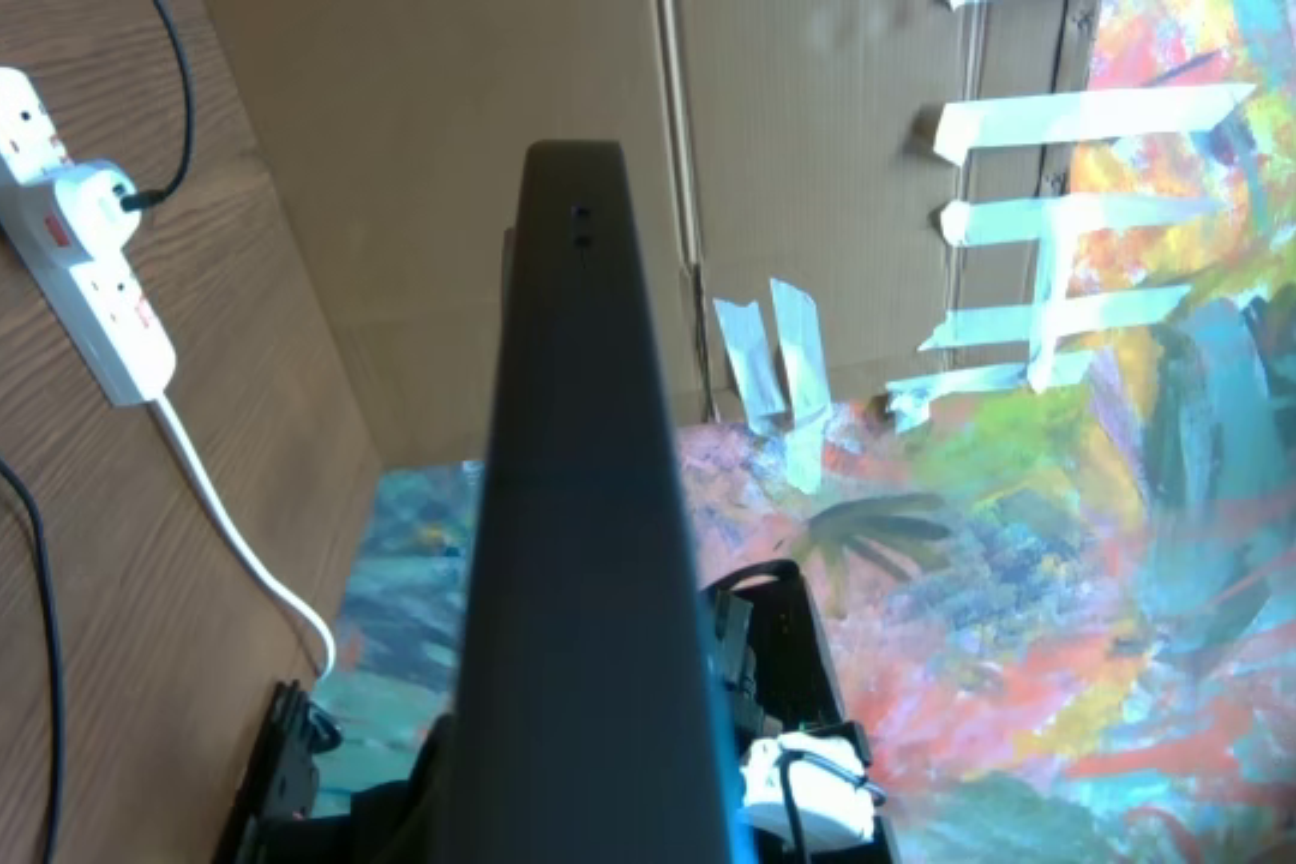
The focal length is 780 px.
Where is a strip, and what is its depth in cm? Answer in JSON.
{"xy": [1021, 121], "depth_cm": 83.2}
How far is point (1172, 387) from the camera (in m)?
1.03
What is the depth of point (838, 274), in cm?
92.4
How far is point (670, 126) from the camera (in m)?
0.83
